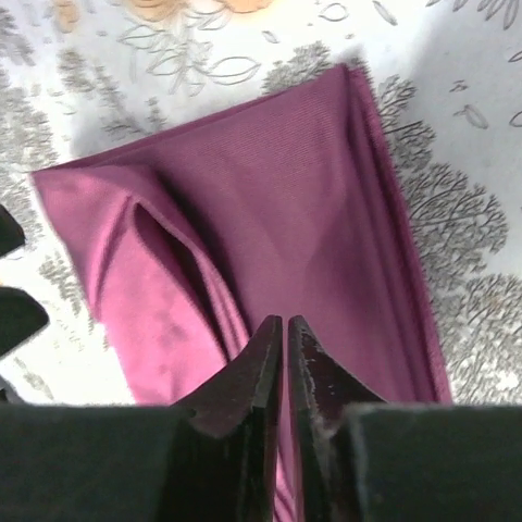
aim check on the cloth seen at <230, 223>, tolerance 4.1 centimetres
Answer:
yes
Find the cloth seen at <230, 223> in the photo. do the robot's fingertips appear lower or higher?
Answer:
lower
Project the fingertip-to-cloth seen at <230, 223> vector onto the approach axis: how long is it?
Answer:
4.2 centimetres
